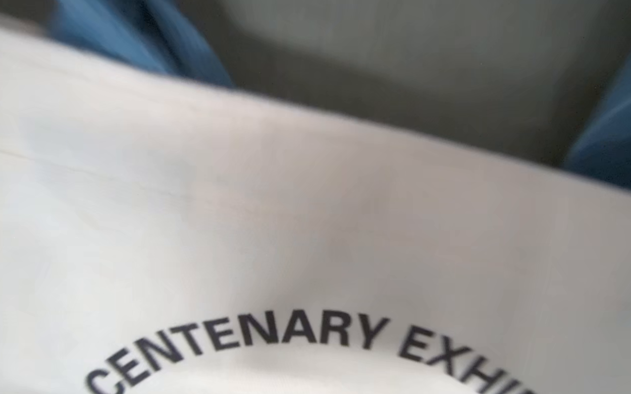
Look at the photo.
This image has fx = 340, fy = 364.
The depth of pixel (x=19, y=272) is 10.7 cm.
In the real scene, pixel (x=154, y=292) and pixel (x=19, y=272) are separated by 4.2 cm, point to point.
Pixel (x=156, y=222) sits 9.7 cm from the camera.
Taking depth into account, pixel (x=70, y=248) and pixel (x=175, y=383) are 4.8 cm apart.
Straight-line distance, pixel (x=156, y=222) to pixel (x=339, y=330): 5.8 cm.
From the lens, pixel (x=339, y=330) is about 9.6 cm away.
